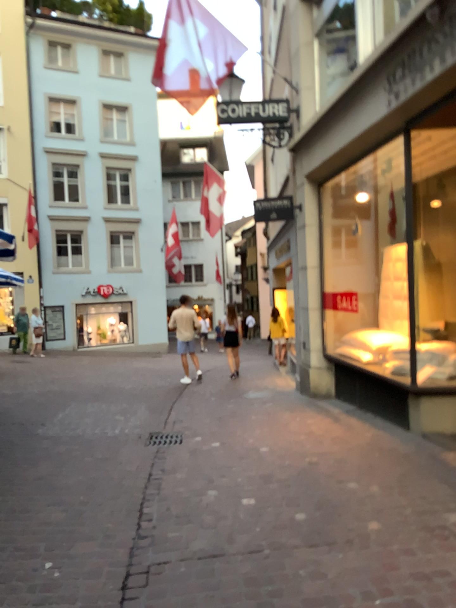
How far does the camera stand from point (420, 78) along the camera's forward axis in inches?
151

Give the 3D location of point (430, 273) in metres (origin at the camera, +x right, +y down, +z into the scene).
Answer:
(1.87, -0.22, 4.61)

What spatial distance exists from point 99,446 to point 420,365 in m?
3.06

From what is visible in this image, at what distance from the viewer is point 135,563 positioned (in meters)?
2.65

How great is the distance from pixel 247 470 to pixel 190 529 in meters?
1.00

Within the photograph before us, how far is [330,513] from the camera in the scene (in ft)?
10.1

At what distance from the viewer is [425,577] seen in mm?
2342

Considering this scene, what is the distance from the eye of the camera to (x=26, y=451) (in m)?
4.50

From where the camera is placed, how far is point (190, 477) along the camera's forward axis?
3846mm

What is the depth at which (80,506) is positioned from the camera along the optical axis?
134 inches

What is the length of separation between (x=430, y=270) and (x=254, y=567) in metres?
3.16

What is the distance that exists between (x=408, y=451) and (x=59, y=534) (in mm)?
2707

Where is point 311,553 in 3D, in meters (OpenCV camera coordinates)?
(0.44, 1.35, 2.63)

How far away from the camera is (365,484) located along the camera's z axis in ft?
11.4

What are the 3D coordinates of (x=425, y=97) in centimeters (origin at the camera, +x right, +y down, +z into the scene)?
(154, -155, 388)

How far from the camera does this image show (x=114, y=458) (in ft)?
14.2
